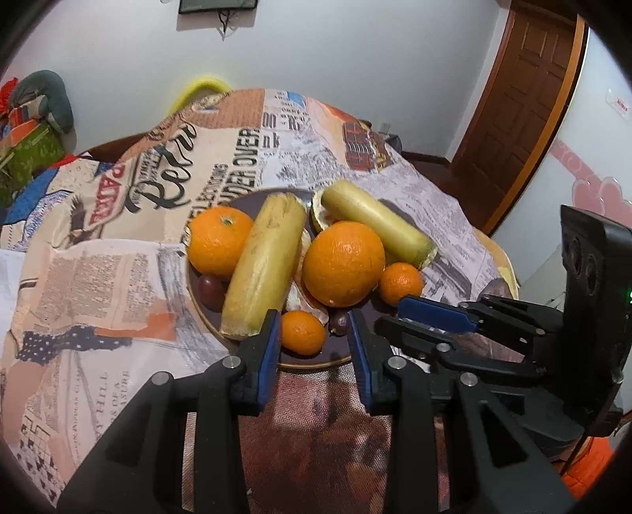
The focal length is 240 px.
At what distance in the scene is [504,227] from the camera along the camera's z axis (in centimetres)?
106.1

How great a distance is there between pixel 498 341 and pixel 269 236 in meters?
0.173

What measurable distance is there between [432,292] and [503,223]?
1.282m

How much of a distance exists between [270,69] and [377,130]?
0.901m

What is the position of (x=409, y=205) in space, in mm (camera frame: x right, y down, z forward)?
(129, -69, 316)

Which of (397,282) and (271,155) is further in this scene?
(271,155)

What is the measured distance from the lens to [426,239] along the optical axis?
197mm

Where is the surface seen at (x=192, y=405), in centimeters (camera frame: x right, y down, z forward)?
(-4.1, 4.9, 6.1)

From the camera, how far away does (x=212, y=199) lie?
26.1 cm

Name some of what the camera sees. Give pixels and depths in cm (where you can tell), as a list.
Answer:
- wooden door [525,99]
- dark plate [316,358]: 15.7 cm
- small mandarin [302,332]: 14.5 cm

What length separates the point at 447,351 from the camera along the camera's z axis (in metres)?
0.103

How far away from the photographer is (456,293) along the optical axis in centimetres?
22.9

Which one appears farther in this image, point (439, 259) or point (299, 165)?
point (299, 165)

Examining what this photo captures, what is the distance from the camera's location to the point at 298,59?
1.041 m

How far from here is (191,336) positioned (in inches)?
6.10

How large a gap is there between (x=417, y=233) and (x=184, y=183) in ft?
1.011

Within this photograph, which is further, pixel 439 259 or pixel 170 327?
pixel 439 259

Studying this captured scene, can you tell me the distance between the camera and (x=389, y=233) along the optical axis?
0.197 meters
